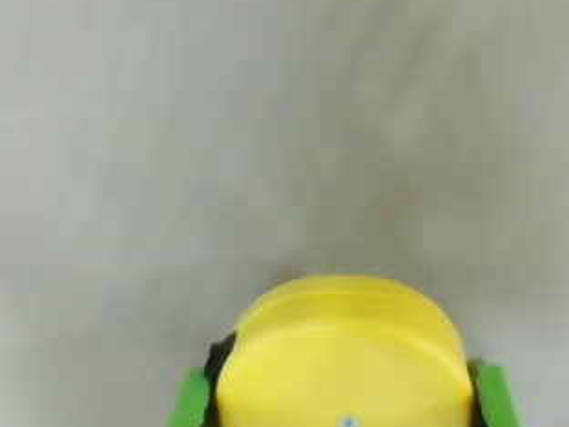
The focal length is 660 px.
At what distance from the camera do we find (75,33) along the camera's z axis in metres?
0.156

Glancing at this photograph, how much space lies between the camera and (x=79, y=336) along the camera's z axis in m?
0.201

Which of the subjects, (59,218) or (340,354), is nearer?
(340,354)

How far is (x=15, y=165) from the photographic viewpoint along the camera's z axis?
17.5 centimetres

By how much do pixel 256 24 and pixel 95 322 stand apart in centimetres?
10.4

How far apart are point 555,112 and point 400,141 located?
0.130 feet

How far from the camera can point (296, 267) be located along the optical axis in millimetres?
180

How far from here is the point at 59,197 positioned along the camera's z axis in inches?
7.01

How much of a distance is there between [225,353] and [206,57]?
69mm

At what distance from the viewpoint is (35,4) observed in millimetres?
153

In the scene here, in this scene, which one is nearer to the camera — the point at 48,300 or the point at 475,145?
the point at 475,145

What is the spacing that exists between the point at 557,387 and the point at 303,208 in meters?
0.101

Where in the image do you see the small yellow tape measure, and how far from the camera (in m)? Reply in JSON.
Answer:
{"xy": [345, 393], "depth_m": 0.126}

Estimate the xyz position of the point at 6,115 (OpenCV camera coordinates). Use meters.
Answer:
(-0.076, -0.026, 0.168)

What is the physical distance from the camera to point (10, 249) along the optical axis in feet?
0.618

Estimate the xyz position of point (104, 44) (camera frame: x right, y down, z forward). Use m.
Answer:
(-0.045, -0.041, 0.157)

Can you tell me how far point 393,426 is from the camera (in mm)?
129

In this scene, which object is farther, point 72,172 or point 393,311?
point 72,172
